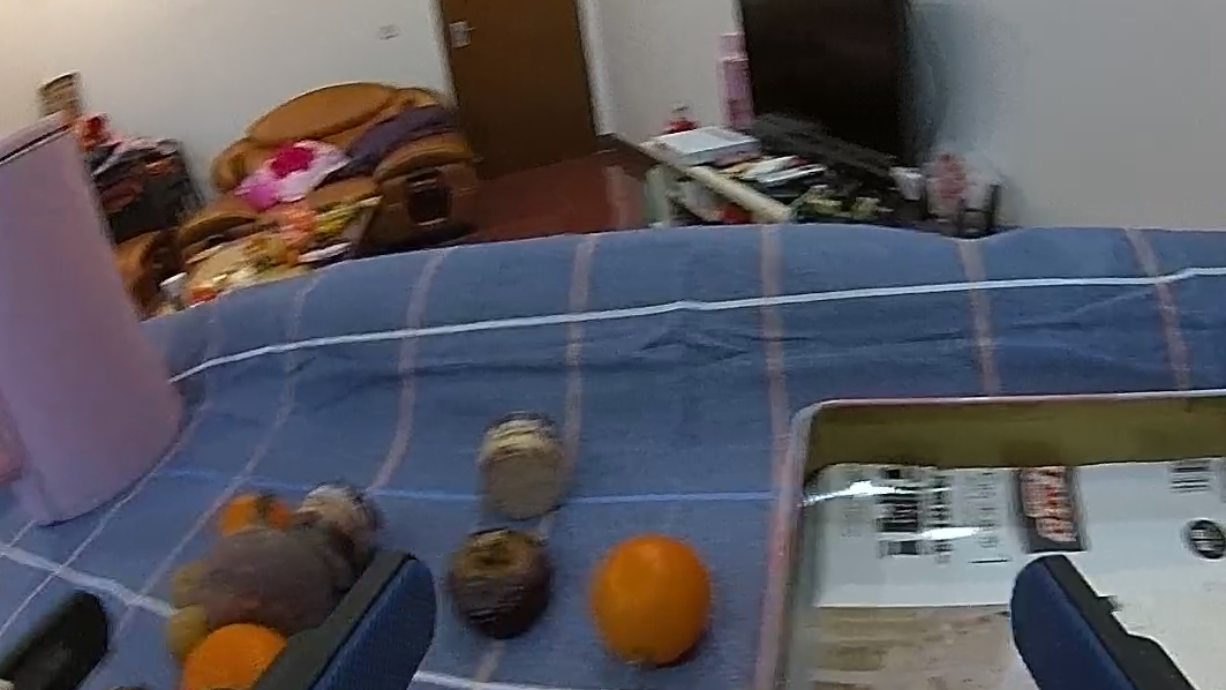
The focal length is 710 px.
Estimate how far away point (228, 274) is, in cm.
167.6
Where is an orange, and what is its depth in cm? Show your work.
Position in the image: (651, 594)
Edge pixels: (591, 601), (711, 601)
Apparent size = 711 - 591 = 120 px
True size ≈ 3.6 cm
Distance from the camera = focal length · true size / apparent size = 710 · 3.6 / 120 = 21.3 cm
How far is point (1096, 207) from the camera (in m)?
1.19
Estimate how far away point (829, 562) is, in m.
0.23
